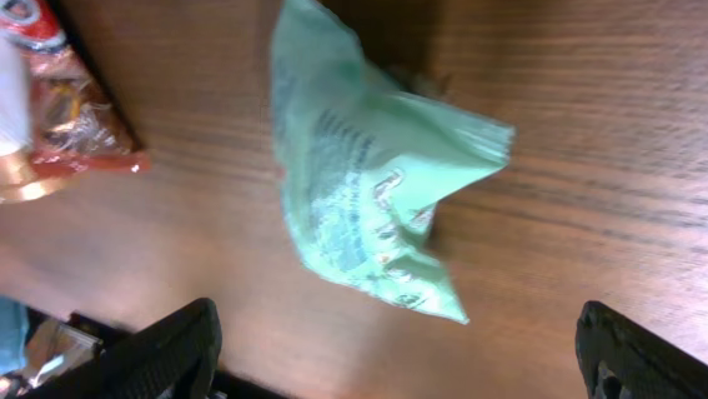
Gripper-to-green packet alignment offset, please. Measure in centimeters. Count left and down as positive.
0, -4
